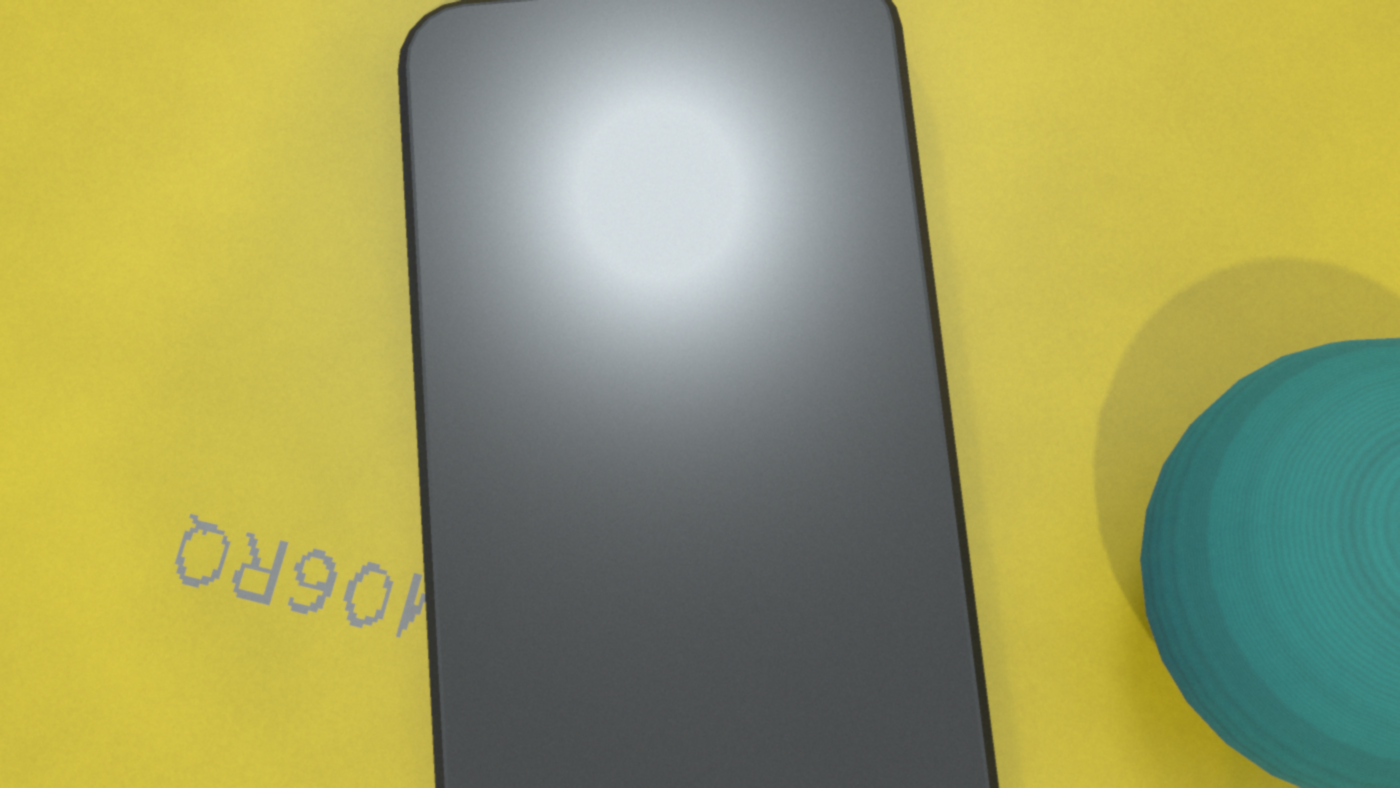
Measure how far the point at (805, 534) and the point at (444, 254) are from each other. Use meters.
0.064 m
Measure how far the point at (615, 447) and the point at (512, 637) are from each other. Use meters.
0.029 m
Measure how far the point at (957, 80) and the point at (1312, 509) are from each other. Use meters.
0.096 m
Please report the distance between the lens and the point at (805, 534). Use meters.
0.250 m
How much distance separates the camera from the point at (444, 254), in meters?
0.260 m
